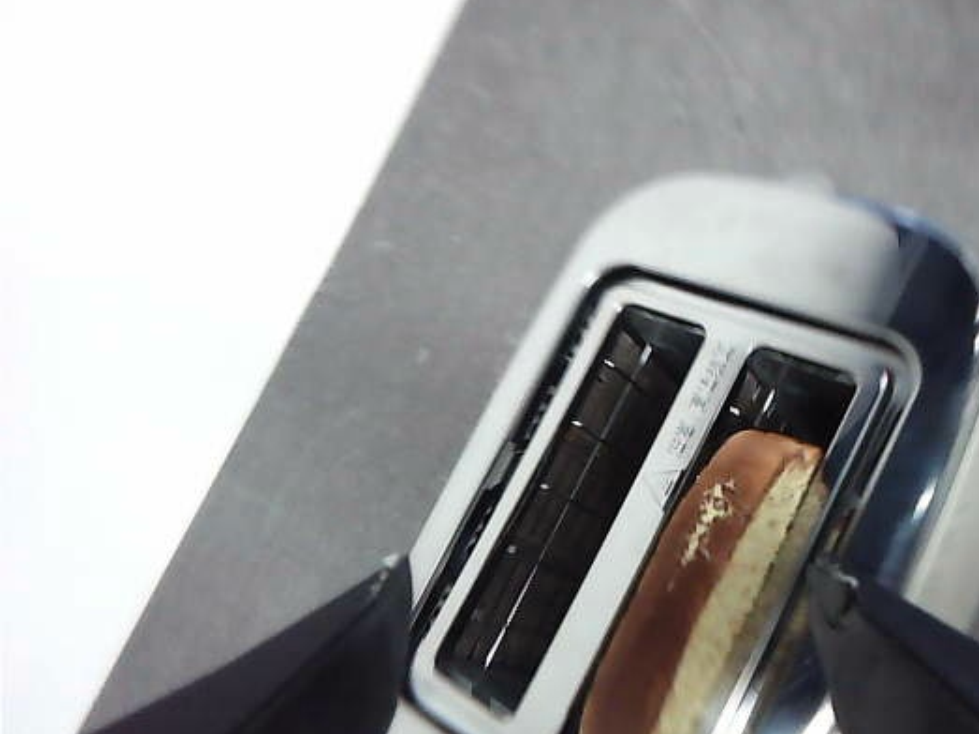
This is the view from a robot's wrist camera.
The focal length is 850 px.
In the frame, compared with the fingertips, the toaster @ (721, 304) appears higher.
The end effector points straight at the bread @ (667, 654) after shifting 0.013 meters to the right and 0.055 meters down.
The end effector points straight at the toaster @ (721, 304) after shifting 0.036 meters to the right and 0.006 meters up.
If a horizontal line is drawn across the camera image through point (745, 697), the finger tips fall above it.
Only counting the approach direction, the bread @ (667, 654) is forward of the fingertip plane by 0.057 meters.
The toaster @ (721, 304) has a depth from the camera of 0.285 meters.
